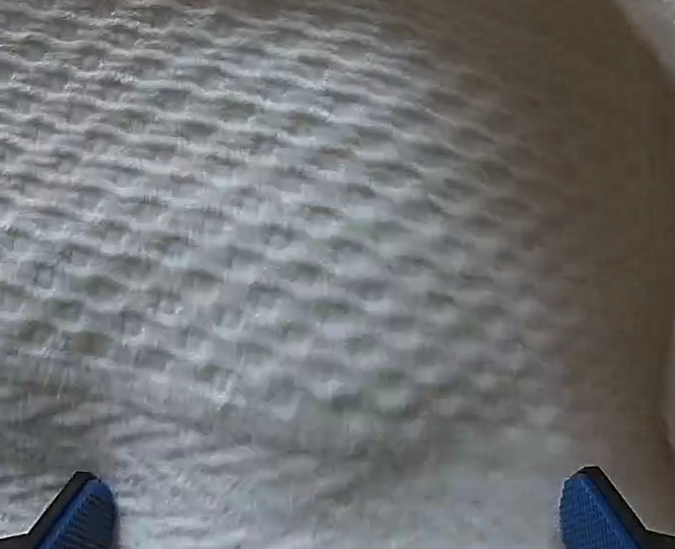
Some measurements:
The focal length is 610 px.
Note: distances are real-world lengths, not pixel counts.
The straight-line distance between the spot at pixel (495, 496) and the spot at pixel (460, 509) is 0.8 cm.
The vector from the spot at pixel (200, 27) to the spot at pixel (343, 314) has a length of 5.9 cm.
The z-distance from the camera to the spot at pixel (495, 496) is 11.7 cm.
